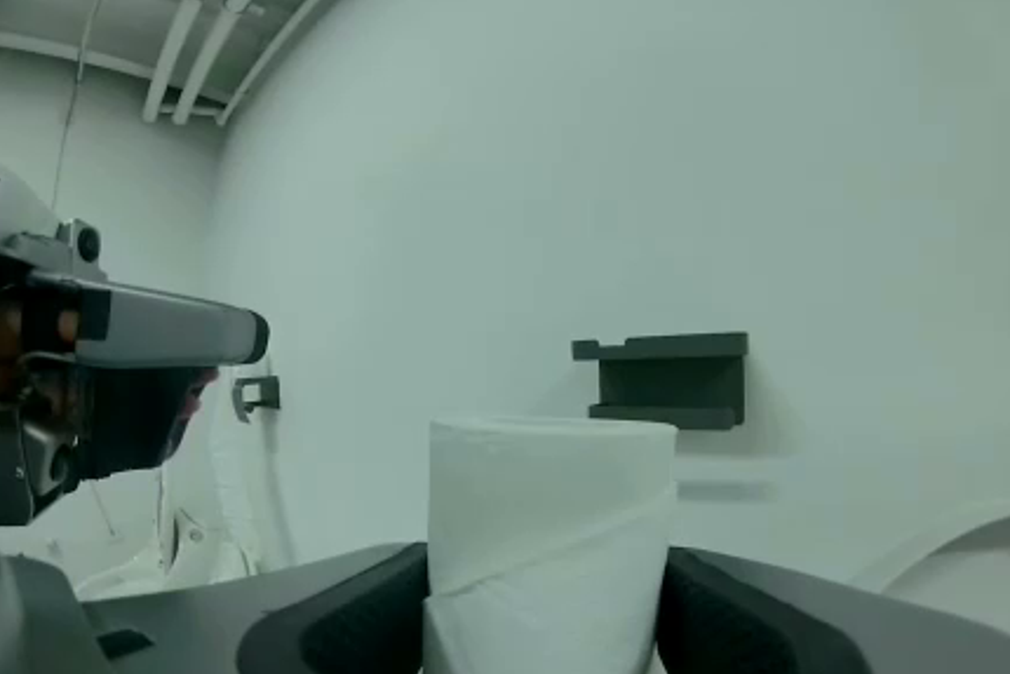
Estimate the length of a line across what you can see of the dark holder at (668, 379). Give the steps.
Actual span: about 16.4 cm
Opposite edges: (600, 380), (743, 380)
Span in the image = 743 - 600 = 143 px
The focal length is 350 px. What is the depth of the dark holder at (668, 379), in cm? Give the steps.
Distance = focal length * actual span / span in the image = 350 * 16.4 / 143 = 40.1 cm
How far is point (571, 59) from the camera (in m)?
0.44
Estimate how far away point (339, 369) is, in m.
0.74
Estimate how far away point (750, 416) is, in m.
0.37
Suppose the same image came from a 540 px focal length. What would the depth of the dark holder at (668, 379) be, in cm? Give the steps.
Distance = focal length * actual span / span in the image = 540 * 16.4 / 143 = 61.9 cm
